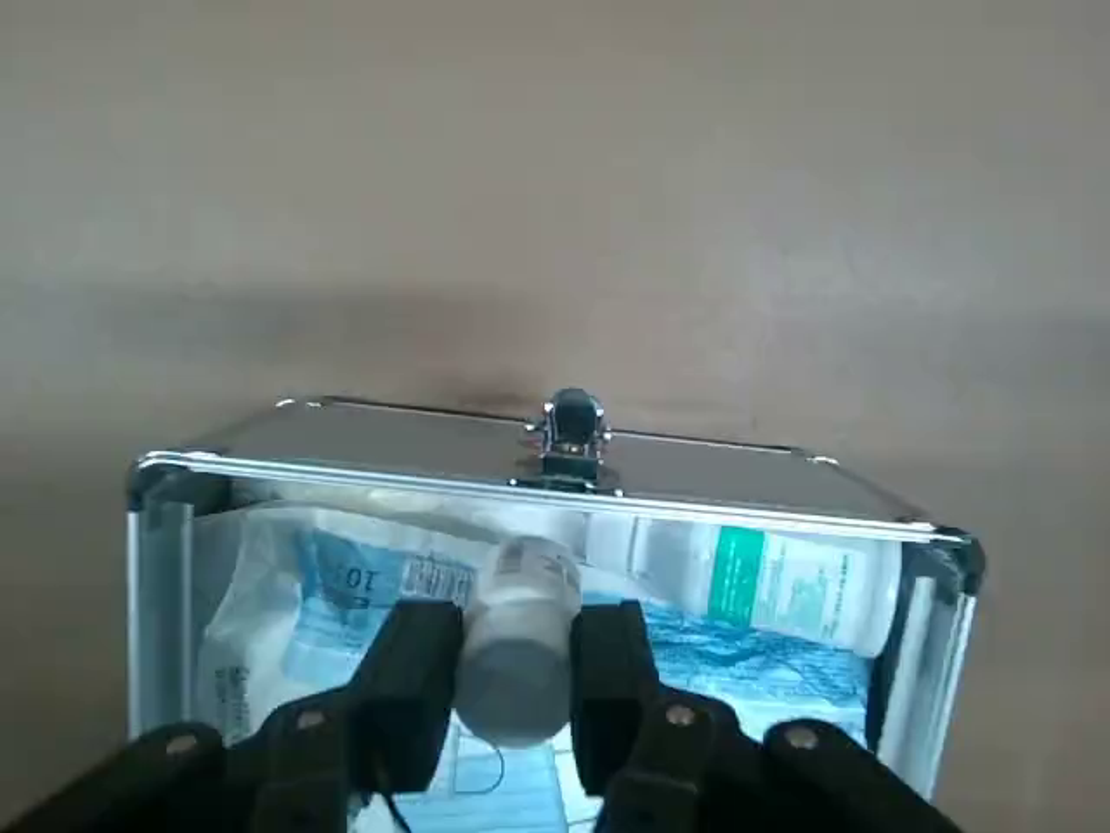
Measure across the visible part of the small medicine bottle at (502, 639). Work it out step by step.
Actual size: about 2.0 cm
Edges: (465, 636), (569, 647)
Size in the image = sqrt((569 - 465)^2 + (647 - 636)^2) = 105 px
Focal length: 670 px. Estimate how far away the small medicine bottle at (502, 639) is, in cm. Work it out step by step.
Depth = focal length * actual size / size in the image = 670 * 2.0 / 105 = 12.8 cm
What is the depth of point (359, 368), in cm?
30.4
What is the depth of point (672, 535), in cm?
21.7
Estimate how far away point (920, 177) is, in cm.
29.2
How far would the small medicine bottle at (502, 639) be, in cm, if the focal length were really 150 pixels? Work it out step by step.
Depth = focal length * actual size / size in the image = 150 * 2.0 / 105 = 2.9 cm
